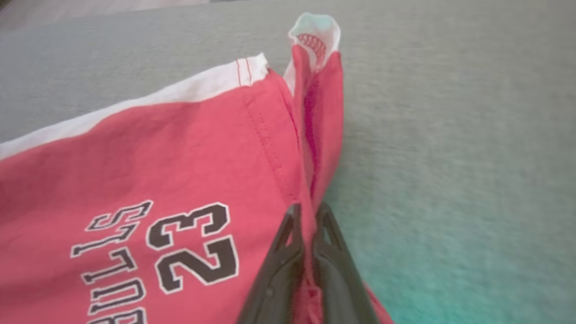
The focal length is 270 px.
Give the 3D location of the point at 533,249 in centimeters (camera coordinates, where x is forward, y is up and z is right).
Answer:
(8.6, -3.1, 8.8)

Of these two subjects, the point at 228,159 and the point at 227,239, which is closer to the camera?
the point at 227,239

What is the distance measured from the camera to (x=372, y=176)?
0.373ft

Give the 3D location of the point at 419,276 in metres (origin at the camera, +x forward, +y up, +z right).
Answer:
(0.089, -0.041, 0.047)

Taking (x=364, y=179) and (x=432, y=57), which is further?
(x=432, y=57)

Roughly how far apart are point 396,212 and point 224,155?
0.080m

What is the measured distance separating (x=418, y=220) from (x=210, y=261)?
0.265 feet

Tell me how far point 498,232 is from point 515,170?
3.0cm

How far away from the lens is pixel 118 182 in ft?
0.421

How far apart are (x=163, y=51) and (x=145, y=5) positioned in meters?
1.219

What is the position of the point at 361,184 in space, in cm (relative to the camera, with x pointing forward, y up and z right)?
(11.3, -0.9, 3.1)

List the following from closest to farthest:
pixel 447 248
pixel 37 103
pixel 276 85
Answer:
pixel 447 248
pixel 276 85
pixel 37 103

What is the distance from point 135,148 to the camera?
0.447 feet

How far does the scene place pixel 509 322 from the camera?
0.076 metres

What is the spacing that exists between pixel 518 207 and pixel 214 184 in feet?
0.403

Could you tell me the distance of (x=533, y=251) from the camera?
0.280 ft

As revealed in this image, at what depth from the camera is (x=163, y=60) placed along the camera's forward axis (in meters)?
0.207

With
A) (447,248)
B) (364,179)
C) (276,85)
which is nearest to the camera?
(447,248)

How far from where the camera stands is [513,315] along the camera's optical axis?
77 mm

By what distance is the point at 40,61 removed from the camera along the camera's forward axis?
263mm

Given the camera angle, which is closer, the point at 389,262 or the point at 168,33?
the point at 389,262

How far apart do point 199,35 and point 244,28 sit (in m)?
0.037

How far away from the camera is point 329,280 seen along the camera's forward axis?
2.60 inches
